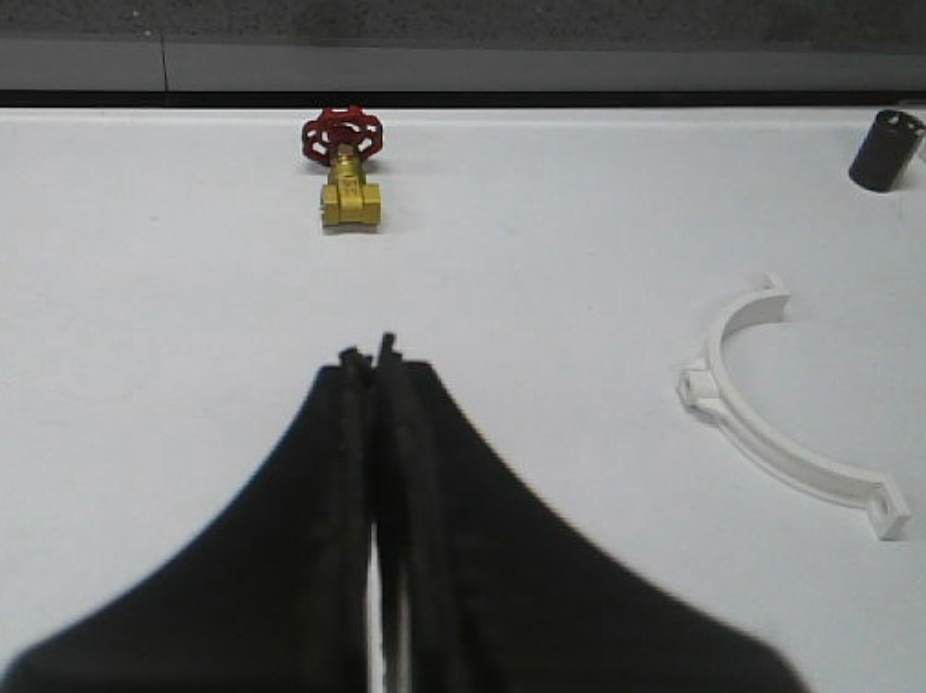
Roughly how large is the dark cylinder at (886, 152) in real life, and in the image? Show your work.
Real size: about 5.2 cm
Endpoints: (867, 189), (906, 114)
Apparent size = sqrt((906 - 867)^2 + (189 - 114)^2) = 85 px
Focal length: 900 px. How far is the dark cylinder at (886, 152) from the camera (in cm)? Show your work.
Depth = focal length * real size / apparent size = 900 * 5.2 / 85 = 55.1 cm
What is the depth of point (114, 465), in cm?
39.6
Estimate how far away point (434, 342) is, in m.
0.467
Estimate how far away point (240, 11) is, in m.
0.577
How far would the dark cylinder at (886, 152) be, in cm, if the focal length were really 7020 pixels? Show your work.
Depth = focal length * real size / apparent size = 7020 * 5.2 / 85 = 429.5 cm
